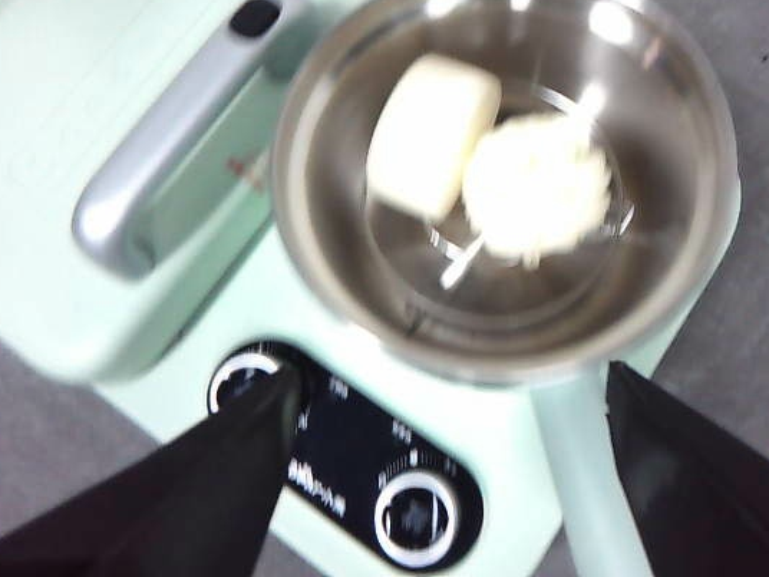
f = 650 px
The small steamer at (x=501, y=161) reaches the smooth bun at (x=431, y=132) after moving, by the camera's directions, 1.0 in to the left, 0.4 in up and 0.2 in forward.
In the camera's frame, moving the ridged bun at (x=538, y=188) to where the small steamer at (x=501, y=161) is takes 0.5 in to the left, 0.4 in up and 0.1 in forward.
